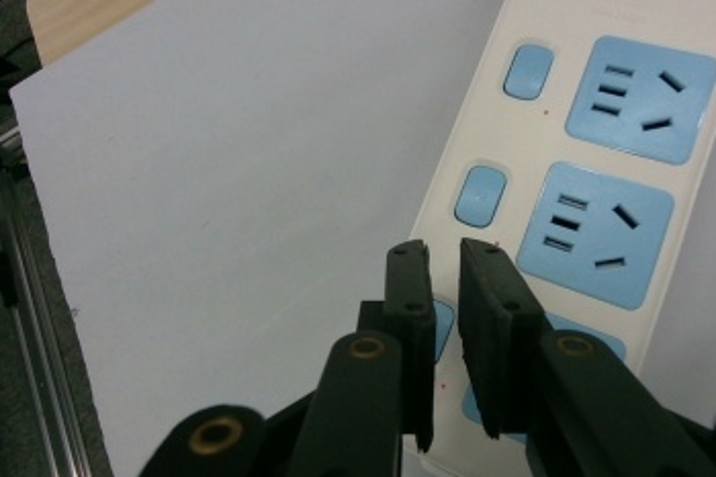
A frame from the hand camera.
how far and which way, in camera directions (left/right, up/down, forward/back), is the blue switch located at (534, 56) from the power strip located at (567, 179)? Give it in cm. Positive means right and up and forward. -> -0.6, 3.9, 0.9
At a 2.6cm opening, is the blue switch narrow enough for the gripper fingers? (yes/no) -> yes
